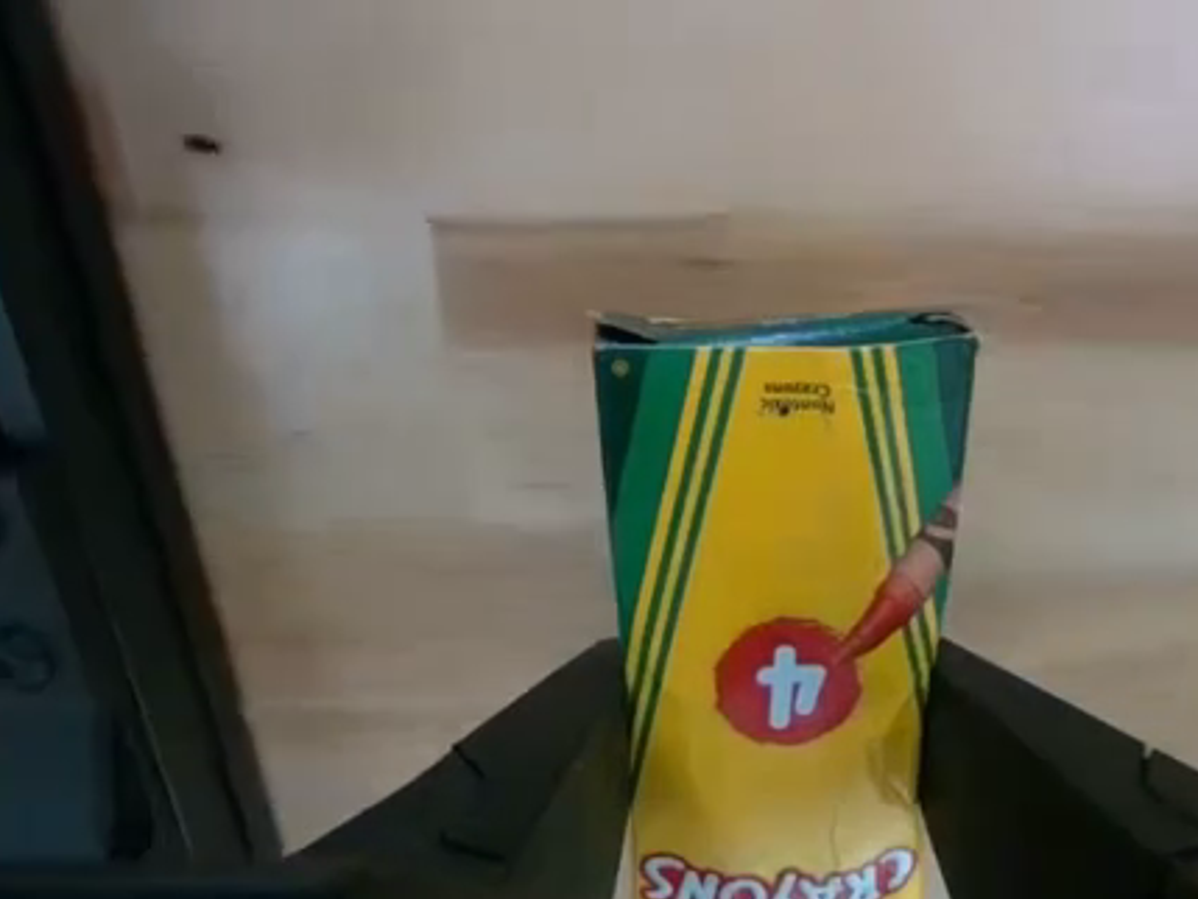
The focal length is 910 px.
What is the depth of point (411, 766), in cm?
15.7
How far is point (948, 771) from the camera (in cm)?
9.1
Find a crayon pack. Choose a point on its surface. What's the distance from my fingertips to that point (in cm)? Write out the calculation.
Where the fingertips would meet: at (775, 668), depth ≈ 11.0 cm
Crayon pack: at (780, 422), depth ≈ 8.3 cm
Forward = object depth − fingertip depth = 8.3 − 11.0 = -2.7 cm
Right of the fingertips ≈ -0.2 cm
Down from the fingertips ≈ -2.7 cm
Distance = √(forward² + right² + down²) = √((-2.7)² + (-0.2)² + (-2.7)²) = 3.8 cm
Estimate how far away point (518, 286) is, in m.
0.12
